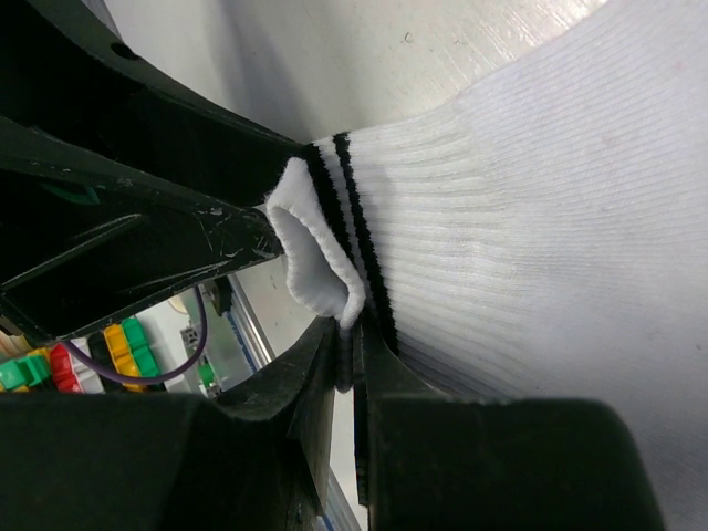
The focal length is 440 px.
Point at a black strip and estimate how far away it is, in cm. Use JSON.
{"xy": [325, 190], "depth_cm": 13.2}
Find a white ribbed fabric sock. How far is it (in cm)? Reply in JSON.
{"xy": [517, 227], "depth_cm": 8.1}
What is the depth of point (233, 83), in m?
0.187
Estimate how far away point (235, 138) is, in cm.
14.1
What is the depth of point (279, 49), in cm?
14.0
